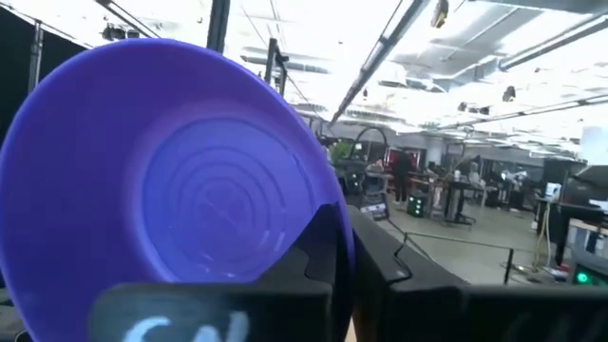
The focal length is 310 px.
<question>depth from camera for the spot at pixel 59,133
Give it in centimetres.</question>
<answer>13.0 cm.</answer>
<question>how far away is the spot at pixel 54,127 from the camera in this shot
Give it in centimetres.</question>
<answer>12.8 cm.</answer>
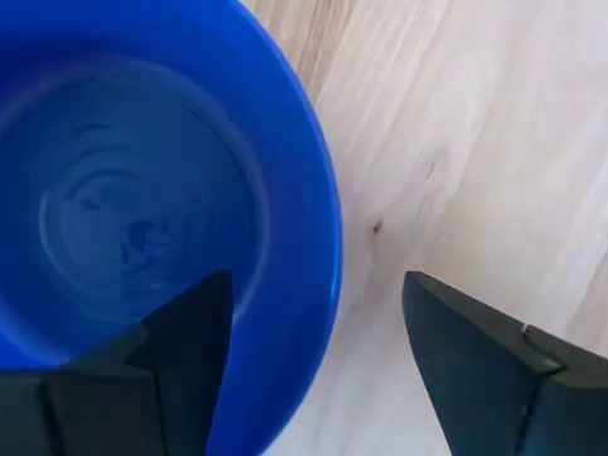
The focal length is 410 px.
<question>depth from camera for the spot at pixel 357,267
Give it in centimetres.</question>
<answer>11.5 cm.</answer>
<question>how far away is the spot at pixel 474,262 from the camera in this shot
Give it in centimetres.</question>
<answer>11.5 cm.</answer>
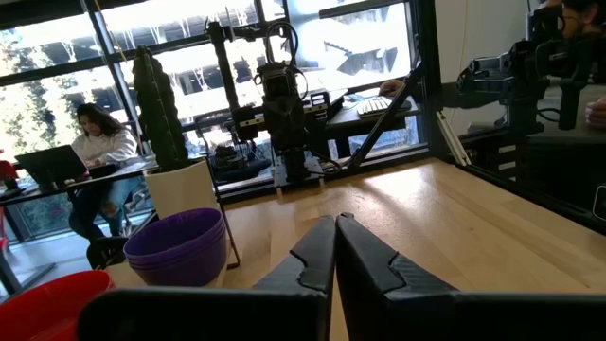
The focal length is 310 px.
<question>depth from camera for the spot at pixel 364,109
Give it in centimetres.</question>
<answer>127.0 cm.</answer>
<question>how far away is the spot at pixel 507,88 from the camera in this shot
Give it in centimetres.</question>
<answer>71.8 cm.</answer>
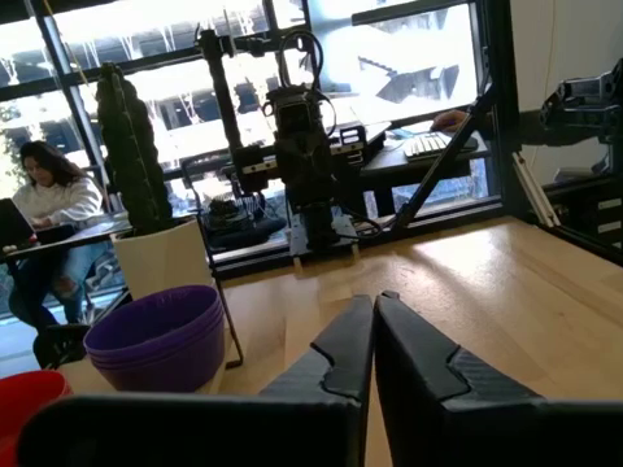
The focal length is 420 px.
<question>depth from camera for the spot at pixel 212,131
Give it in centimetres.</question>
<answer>318.0 cm.</answer>
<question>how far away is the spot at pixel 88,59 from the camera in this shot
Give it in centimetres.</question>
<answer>291.9 cm.</answer>
